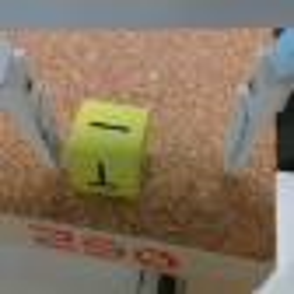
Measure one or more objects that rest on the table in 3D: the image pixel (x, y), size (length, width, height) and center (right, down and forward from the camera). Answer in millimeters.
1. yellow cube: [106, 141], [35, 34, 35], [-18, 2, 187] mm

